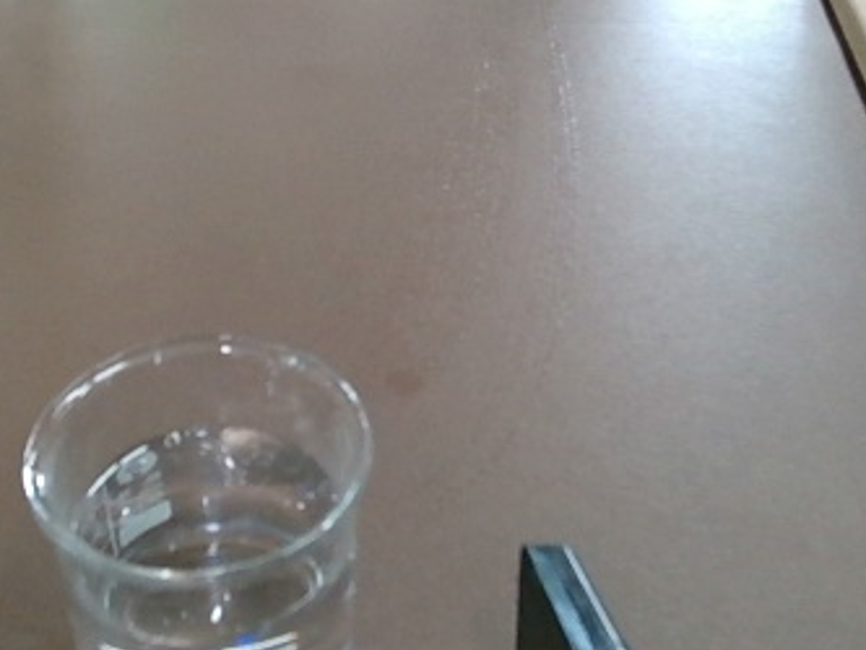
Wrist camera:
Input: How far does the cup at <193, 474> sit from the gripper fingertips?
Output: approximately 3.1 centimeters
